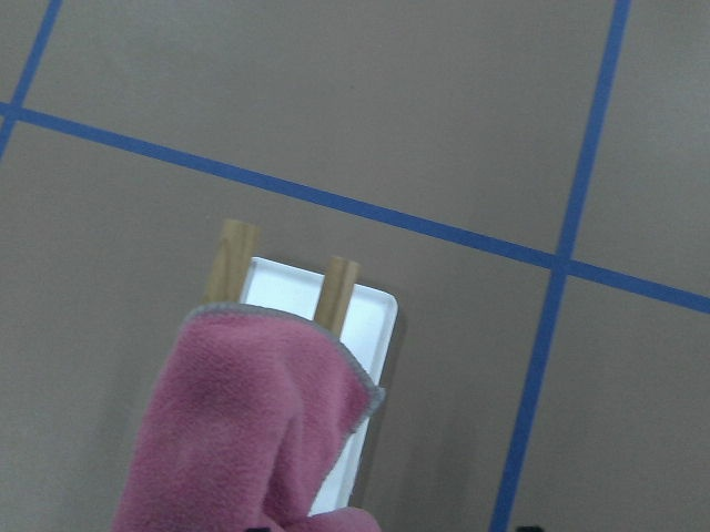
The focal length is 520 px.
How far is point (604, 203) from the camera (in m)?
0.334
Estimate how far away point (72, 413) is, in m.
0.341
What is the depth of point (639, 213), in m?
0.332
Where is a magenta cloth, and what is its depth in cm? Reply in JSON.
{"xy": [260, 399], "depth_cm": 18.2}
